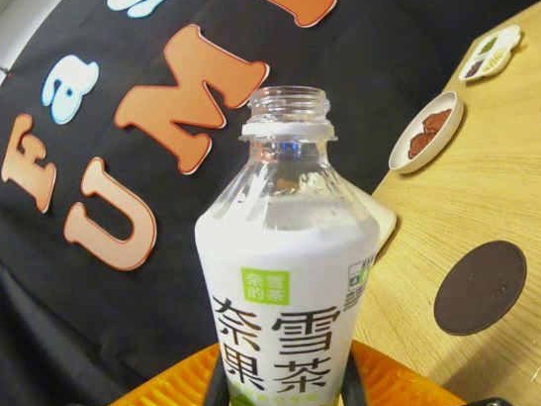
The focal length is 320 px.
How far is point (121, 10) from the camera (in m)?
0.696
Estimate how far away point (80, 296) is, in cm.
81.8
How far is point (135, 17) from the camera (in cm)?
69.6
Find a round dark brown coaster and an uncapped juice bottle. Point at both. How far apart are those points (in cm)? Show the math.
Round dark brown coaster: at (479, 287), depth ≈ 25.0 cm
Uncapped juice bottle: at (288, 262), depth ≈ 8.4 cm
Gap across the image ≈ 18.9 cm
Depth gap = 25.0 - 8.4 = 16.6 cm
Distance = sqrt(gap across the image^2 + depth gap^2) = sqrt(18.9^2 + 16.6^2) = 25.2 cm
